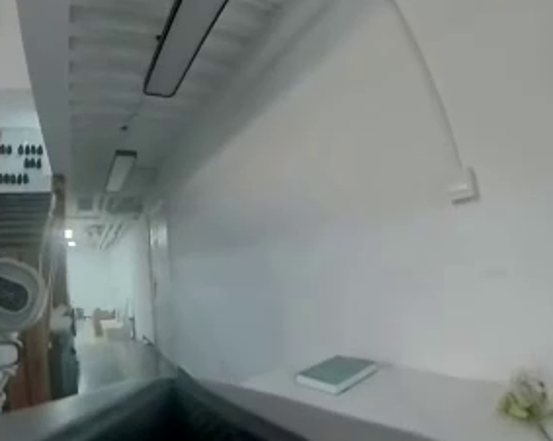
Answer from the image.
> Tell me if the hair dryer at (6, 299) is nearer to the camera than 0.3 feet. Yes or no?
No
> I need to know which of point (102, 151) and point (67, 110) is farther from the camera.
The farther one is point (102, 151).
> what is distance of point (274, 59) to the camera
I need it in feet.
Around 5.5 feet.
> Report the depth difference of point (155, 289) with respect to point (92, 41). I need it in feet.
by 8.0 feet
